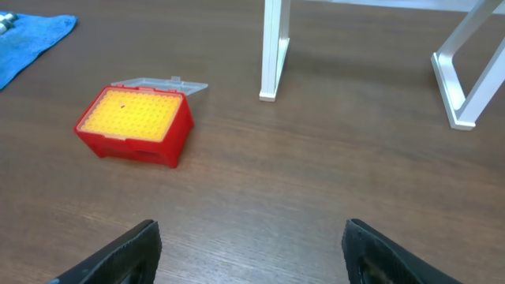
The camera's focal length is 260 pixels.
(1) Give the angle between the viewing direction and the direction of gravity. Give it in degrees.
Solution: Around 36°
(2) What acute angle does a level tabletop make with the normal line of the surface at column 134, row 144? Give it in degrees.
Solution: Around 4°
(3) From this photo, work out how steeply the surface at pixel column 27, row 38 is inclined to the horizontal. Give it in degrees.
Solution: Around 0°
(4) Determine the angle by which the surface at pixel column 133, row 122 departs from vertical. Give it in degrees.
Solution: Around 88°
